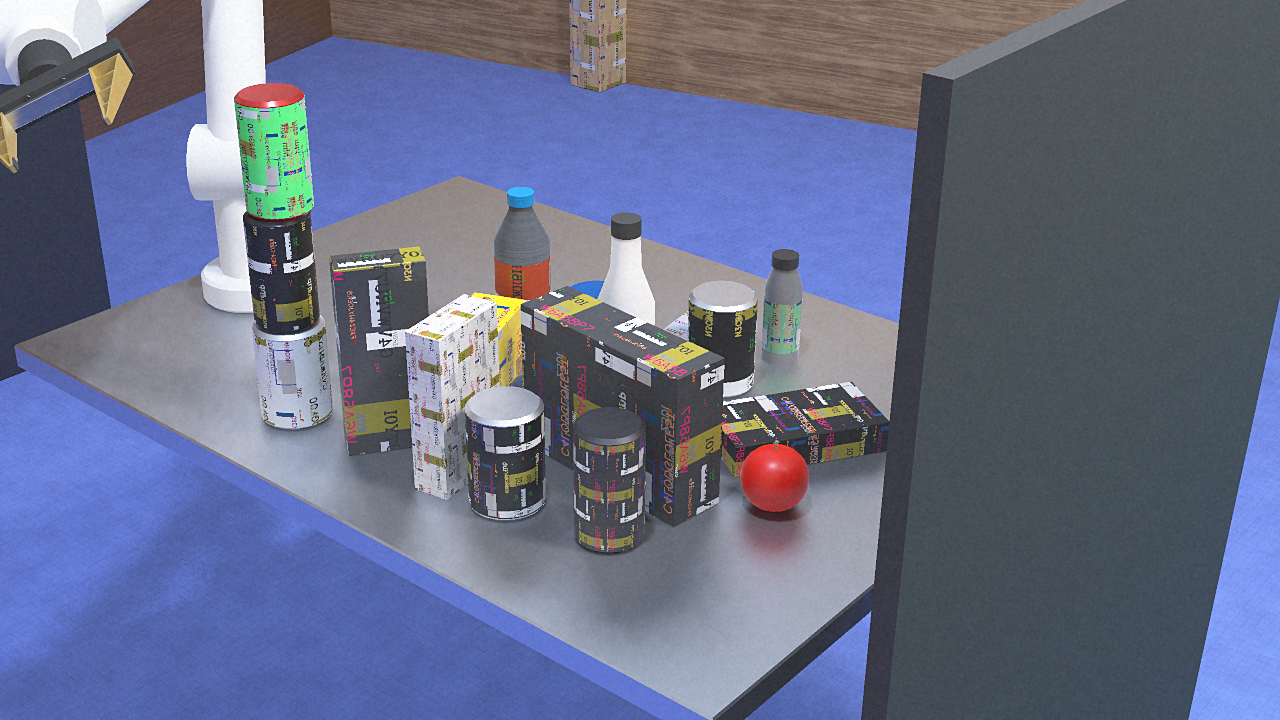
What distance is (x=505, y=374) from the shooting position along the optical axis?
173.9 cm

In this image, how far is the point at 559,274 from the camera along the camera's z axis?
2.020 meters

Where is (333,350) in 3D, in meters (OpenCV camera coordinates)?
(-0.350, -0.011, 1.829)

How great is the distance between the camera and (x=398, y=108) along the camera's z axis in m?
4.645

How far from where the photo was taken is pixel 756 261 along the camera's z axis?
370.8cm

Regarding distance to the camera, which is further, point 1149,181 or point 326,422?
point 326,422

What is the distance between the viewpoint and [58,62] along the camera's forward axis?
1433 mm

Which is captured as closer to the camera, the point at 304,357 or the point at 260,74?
the point at 304,357

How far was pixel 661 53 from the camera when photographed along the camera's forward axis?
188.09 inches

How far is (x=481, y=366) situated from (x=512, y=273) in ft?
0.825

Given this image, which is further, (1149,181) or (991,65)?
(1149,181)

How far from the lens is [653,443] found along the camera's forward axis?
149.5cm

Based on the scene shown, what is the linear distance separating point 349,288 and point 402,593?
3.618 feet

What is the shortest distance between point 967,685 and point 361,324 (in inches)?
26.69

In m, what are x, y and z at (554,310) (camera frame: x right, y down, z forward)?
(-0.083, -0.048, 1.562)

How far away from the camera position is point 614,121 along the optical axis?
179.72 inches

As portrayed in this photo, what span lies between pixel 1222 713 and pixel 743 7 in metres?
2.803
